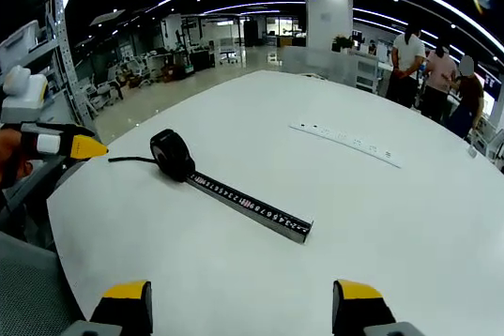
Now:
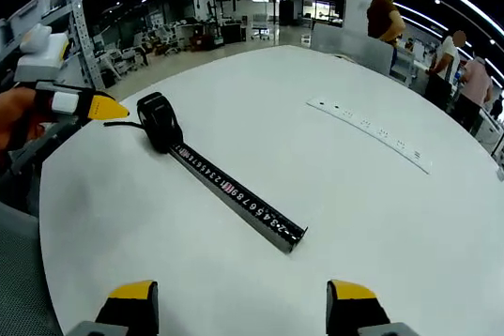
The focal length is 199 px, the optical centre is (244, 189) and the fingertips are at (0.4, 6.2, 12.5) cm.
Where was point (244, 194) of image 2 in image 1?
[260, 206]
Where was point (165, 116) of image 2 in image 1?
[180, 150]
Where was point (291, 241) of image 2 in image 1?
[303, 233]
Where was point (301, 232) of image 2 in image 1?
[309, 225]
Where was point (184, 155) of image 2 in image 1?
[200, 182]
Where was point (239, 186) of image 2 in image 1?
[255, 200]
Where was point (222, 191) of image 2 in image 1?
[243, 207]
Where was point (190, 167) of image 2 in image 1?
[209, 191]
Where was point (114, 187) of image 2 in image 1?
[135, 215]
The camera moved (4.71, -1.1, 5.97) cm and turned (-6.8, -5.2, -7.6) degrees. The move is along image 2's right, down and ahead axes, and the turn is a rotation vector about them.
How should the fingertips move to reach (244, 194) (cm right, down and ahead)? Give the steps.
Match in image 1: (260, 206)
Lens distortion: small
Without the rotation = (260, 206) rotated by (6.8, 5.2, 7.6) degrees = (277, 186)
Parallax in x = 277 - 244 = 33 px
Pixels from centre = 277 - 244 = 33 px
Depth = (focal length * move right - pixels from centre * move ahead) / parallax = (199 * 4.71 - 33 * 5.97) / 33 = (937.29 - 197.01) / 33 = 740.28 / 33 = 22.4 cm
Right of the camera = (x - centre x) * depth / focal length = (244 - 244) * 22.4 / 199 = 0.0 cm
Down from the camera = (y - centre y) * depth / focal length = (194 - 189) * 22.4 / 199 = 0.6 cm
Offset = (right, down, depth) - fingertips = (0.0, 0.6, 22.4) - (0.4, 6.2, 12.5) = (-0.4, -5.6, 9.9) cm
If I closed now, would that point be between the fingertips? no
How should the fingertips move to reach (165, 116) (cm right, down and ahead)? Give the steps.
Match in image 1: (180, 150)
Lens distortion: too large to triangulate
Depth by eye ≈ 26.3 cm
Right of the camera ≈ -11.7 cm
Down from the camera ≈ -10.8 cm
Offset = (right, down, depth) - fingertips = (-11.7, -10.8, 26.3) - (0.4, 6.2, 12.5) = (-12.1, -17.0, 13.8) cm
If I closed now, would that point be between the fingertips? no
